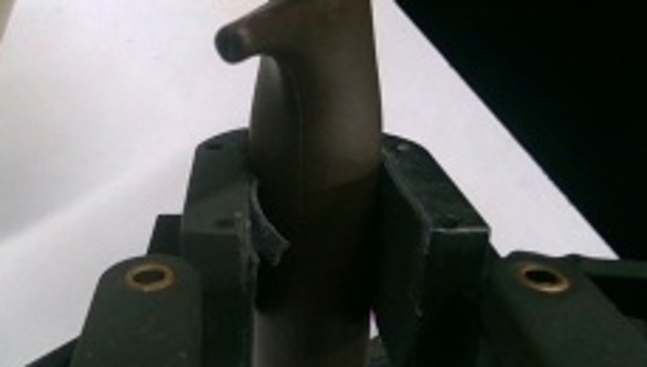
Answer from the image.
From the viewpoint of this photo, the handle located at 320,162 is 8.7cm away.
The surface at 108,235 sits 22.5cm from the camera.
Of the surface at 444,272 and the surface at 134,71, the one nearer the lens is the surface at 444,272.
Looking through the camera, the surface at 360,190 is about 9.2cm away.
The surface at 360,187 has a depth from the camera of 9.1cm.
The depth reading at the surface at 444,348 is 8.4cm.
